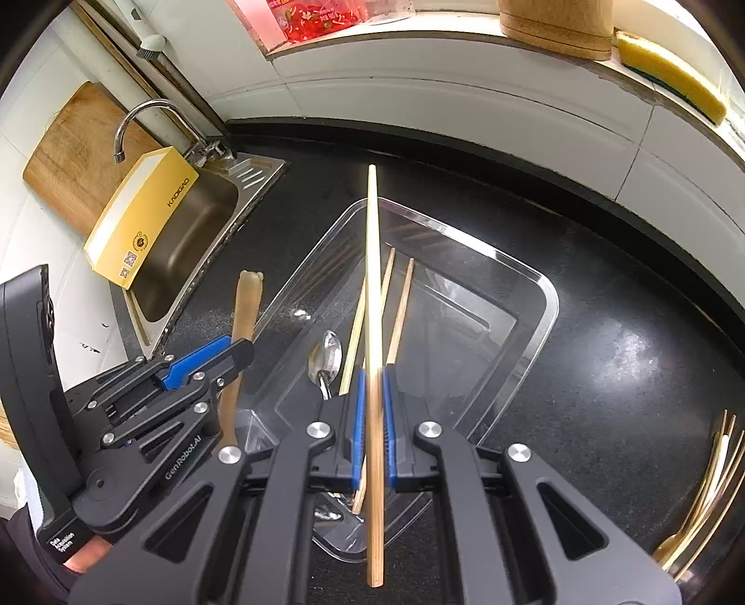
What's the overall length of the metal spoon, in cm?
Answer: I'd put the metal spoon at 5.1 centimetres.
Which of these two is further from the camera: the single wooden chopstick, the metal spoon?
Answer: the metal spoon
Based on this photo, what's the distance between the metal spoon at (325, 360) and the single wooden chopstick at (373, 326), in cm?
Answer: Estimated: 12.6 centimetres.
